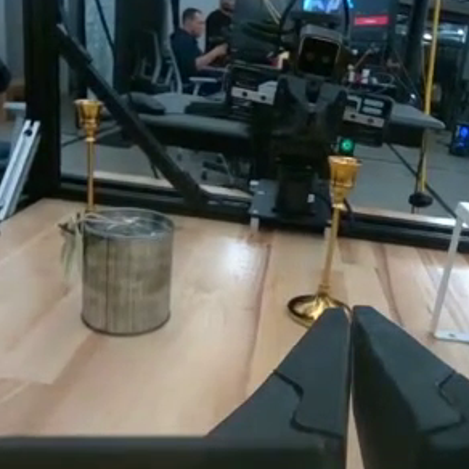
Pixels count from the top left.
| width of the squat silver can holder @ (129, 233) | 0.071 meters |
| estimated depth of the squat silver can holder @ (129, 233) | 0.423 meters |
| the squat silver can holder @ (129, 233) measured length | 0.108 meters |
